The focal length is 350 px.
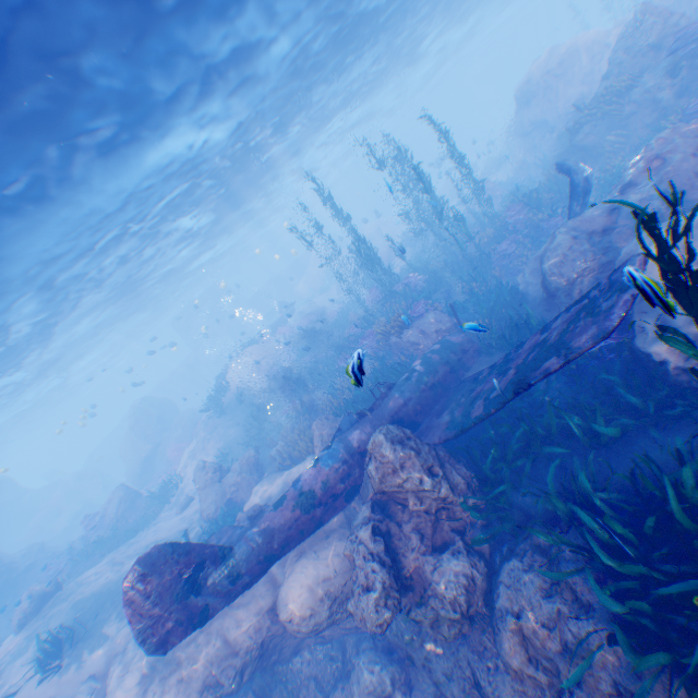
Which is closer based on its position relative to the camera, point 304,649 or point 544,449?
point 544,449

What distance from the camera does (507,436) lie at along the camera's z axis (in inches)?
288

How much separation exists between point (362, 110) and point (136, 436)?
3658 cm

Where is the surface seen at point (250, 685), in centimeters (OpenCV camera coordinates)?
(-263, 897, 930)

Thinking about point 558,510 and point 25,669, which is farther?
point 25,669

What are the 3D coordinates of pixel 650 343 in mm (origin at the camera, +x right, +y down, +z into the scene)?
(5346, -106, 6188)

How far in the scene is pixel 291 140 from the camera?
25.8m

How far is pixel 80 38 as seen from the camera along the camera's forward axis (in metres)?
8.02

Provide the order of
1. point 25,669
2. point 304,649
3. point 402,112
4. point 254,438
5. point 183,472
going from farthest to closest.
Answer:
point 402,112 → point 183,472 → point 254,438 → point 25,669 → point 304,649

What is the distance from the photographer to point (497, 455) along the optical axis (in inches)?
277

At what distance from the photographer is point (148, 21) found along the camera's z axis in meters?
8.92

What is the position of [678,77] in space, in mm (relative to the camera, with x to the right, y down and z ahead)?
(11669, -9586, 12344)

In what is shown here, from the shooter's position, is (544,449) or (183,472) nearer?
(544,449)

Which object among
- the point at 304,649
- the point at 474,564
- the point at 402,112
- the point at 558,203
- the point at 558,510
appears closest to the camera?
the point at 558,510

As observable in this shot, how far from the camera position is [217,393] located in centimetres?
2442

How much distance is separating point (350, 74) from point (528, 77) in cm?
1168

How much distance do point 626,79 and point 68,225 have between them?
74.1ft

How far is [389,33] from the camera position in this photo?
72.1ft

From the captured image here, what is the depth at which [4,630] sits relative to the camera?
662 inches

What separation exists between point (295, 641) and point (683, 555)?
29.2ft

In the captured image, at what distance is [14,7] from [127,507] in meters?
22.7

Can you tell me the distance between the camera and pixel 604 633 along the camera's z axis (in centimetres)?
436

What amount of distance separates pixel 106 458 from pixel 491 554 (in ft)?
171
